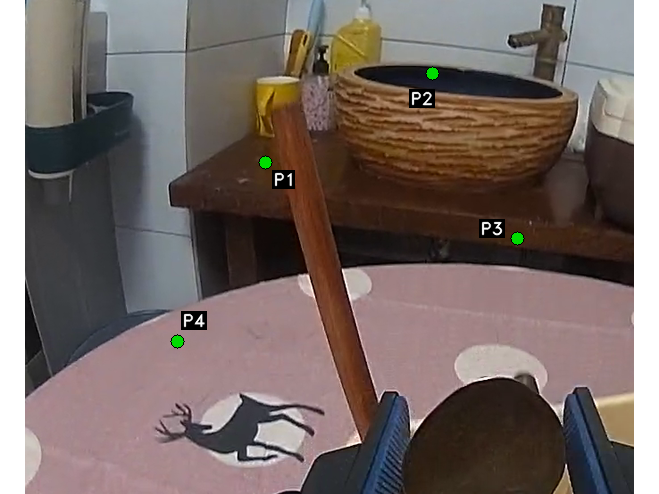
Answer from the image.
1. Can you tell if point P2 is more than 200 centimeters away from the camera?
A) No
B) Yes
A
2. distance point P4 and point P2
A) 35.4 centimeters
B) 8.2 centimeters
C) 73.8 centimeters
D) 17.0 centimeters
C
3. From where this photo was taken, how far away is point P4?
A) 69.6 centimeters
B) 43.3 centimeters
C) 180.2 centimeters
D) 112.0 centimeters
B
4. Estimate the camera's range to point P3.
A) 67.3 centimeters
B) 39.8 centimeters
A
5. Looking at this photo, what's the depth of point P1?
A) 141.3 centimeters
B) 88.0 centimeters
B
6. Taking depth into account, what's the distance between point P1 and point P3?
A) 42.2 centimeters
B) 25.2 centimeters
A
